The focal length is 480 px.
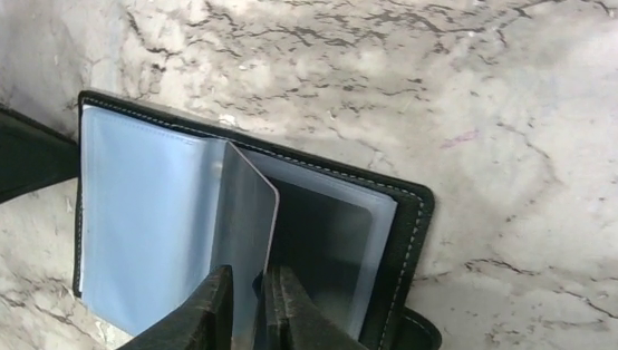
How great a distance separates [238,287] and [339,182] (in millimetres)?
58

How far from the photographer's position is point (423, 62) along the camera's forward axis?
147 millimetres

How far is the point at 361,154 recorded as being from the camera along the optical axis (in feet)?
0.52

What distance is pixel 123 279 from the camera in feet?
0.67

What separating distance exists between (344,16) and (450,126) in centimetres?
4.7

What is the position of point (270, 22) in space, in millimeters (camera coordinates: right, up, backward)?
(-13, 51, -166)

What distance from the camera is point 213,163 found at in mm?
178

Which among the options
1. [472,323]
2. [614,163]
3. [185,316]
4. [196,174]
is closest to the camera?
[185,316]

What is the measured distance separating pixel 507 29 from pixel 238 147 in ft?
0.31

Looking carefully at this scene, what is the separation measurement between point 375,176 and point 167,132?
0.267ft

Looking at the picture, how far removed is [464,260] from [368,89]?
0.06m

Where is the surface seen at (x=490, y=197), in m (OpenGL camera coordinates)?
(0.052, -0.007, -0.144)

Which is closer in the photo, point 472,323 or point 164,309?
point 472,323

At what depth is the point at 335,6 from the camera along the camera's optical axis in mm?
156

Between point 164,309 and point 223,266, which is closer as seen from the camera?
point 223,266

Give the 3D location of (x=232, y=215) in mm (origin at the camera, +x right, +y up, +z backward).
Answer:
(-29, -15, -180)

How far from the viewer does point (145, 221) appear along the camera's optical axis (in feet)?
0.63

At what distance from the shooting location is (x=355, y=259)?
0.16m

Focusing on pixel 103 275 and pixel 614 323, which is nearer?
pixel 614 323

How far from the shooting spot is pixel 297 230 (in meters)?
0.17

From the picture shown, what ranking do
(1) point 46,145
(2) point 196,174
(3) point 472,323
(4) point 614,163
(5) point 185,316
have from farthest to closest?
(1) point 46,145, (2) point 196,174, (3) point 472,323, (4) point 614,163, (5) point 185,316

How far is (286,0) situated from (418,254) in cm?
9.3

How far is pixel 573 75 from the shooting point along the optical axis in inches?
5.15
